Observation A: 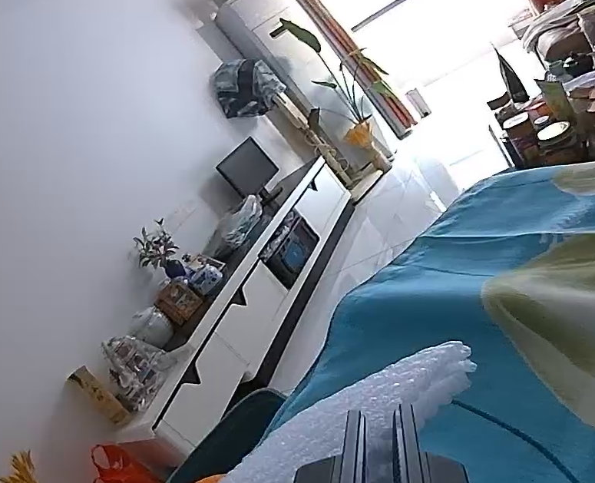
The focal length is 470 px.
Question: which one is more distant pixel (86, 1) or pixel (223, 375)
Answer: Pixel (86, 1)

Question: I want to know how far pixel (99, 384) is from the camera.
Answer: 5.5 ft

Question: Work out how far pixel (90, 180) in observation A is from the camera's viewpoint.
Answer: 7.0 ft

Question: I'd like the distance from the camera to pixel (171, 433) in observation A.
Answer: 5.1 ft

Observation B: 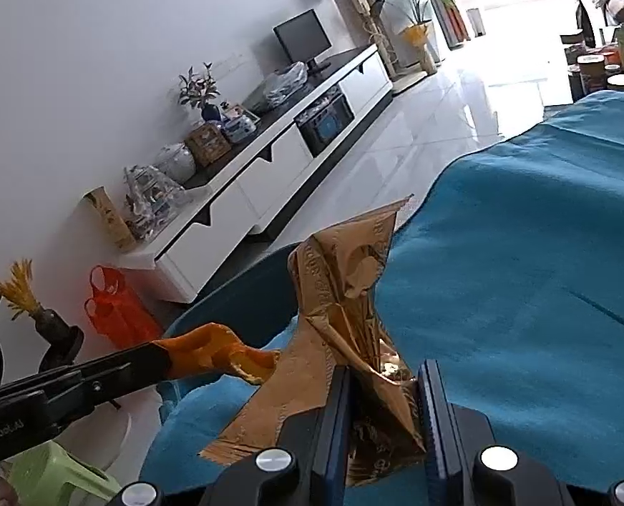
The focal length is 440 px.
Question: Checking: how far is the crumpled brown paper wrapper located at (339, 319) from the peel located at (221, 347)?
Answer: 0.3 ft

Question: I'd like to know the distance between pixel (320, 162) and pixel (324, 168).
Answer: 0.3 ft

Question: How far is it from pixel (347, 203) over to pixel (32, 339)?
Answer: 4.7 ft

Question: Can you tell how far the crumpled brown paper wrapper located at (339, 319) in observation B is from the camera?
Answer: 0.4 ft

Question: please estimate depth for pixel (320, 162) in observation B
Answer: 7.1 ft

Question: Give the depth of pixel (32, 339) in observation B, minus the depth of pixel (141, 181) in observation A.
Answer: -3.0 ft

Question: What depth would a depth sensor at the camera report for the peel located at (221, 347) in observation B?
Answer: 0.6 ft

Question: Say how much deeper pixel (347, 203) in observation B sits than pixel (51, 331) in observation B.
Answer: 2.0 ft

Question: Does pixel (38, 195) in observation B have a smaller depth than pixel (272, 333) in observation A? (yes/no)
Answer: Yes

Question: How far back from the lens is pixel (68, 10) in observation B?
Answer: 4.9 ft

